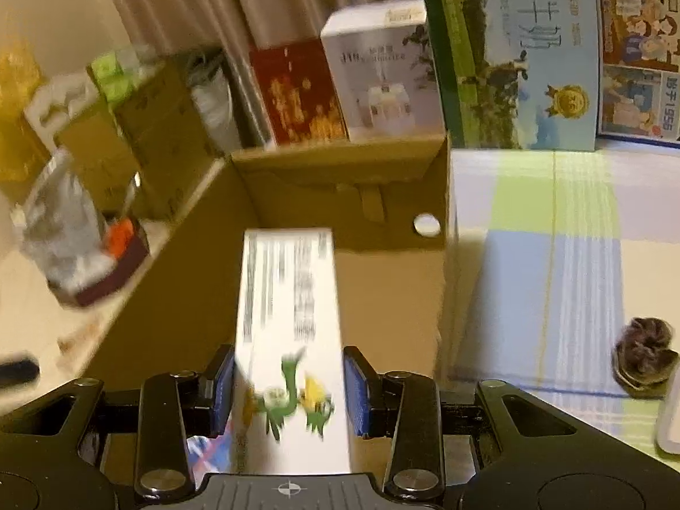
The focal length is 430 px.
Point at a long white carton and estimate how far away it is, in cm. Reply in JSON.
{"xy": [288, 398], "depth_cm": 12.1}
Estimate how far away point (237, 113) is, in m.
1.656
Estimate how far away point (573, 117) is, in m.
0.421
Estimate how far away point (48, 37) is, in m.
1.426
